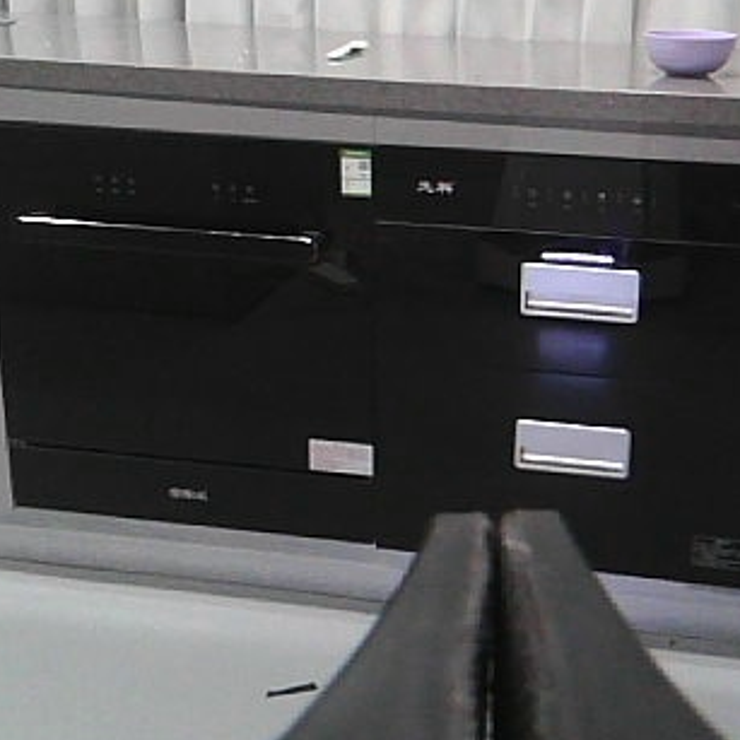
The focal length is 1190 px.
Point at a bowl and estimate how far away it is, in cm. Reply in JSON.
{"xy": [685, 51], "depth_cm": 162.6}
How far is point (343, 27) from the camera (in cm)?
220.1
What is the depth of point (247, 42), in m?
1.927
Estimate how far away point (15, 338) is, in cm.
178.7
